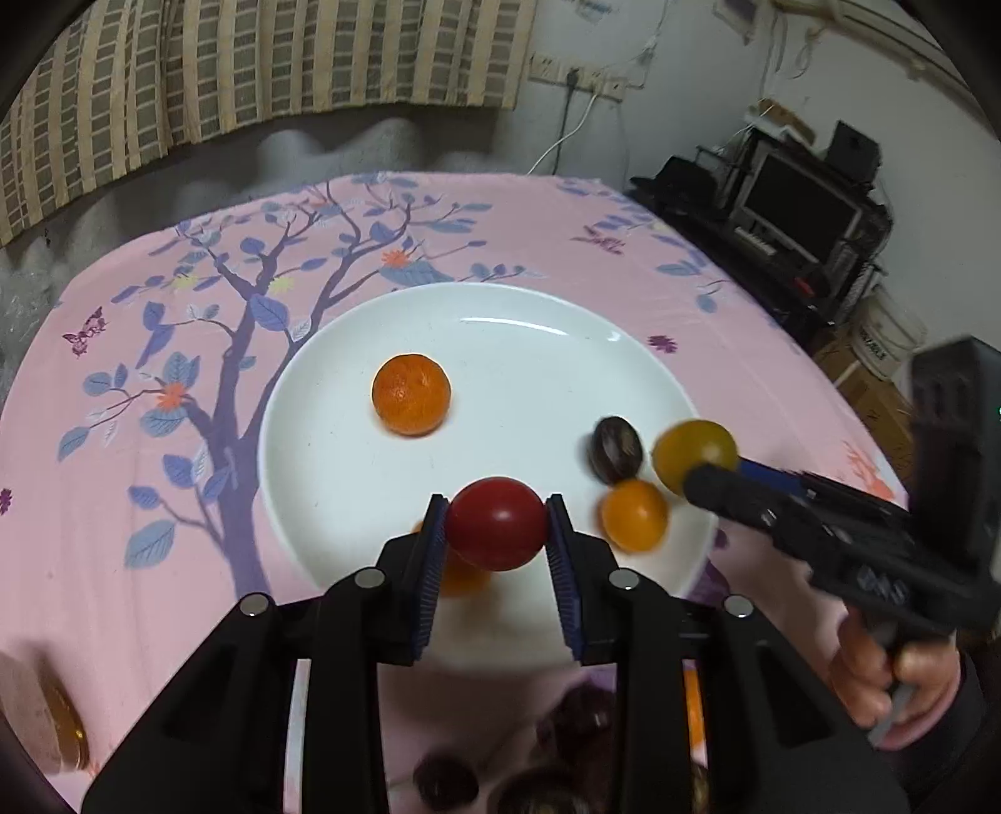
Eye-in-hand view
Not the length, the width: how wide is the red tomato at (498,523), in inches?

~1.2in

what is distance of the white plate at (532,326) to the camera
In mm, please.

~284mm

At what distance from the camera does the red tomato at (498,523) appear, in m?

~0.104m

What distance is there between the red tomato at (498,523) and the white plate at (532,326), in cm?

~20.5cm

